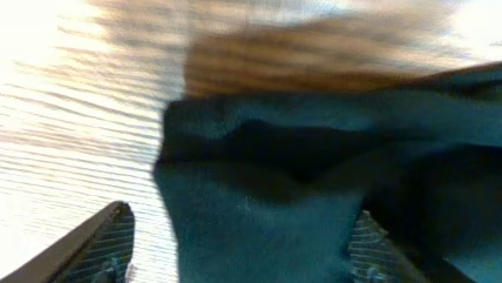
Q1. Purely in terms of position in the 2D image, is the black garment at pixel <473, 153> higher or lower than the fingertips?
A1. Higher

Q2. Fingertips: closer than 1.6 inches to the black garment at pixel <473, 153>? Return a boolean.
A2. False

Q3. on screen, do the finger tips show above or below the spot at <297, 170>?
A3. Below

